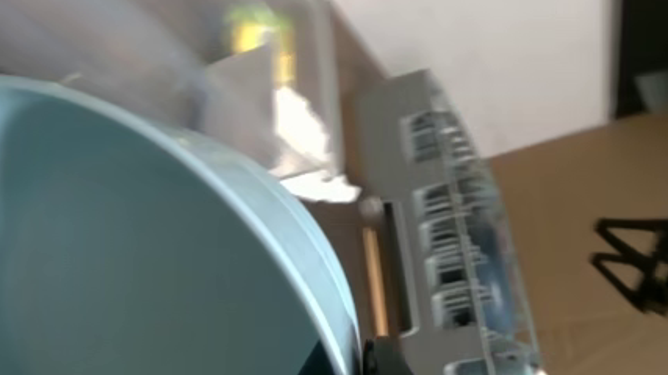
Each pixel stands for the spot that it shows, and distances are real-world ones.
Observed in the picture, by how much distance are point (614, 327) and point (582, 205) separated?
260mm

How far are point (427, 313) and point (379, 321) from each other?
0.167ft

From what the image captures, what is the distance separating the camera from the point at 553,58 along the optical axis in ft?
2.807

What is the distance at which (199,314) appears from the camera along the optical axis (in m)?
0.132

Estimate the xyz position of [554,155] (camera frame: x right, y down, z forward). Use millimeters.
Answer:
(508, -74, 1142)

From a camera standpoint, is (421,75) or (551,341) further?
(551,341)

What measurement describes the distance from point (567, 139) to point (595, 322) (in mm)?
407

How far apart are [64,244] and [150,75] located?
19.1 cm

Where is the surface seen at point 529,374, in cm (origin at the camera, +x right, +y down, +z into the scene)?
(25.3, 24.2, 64.5)

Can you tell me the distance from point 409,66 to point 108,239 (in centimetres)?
75.1

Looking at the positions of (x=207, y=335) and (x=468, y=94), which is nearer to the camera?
(x=207, y=335)

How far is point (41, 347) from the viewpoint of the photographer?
138 mm

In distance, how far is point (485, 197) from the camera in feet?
3.031

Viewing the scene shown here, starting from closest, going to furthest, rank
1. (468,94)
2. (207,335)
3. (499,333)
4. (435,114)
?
(207,335)
(435,114)
(499,333)
(468,94)

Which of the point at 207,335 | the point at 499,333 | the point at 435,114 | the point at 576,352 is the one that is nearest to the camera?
the point at 207,335

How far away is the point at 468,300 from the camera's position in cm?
51.4

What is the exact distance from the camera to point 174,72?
1.065ft

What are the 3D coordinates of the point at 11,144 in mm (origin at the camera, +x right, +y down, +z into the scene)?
(-74, -10, 119)

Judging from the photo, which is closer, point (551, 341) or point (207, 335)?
point (207, 335)

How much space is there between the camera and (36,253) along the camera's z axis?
0.135 m

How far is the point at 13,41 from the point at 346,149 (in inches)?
15.22

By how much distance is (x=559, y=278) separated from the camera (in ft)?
3.511

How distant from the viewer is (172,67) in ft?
1.069
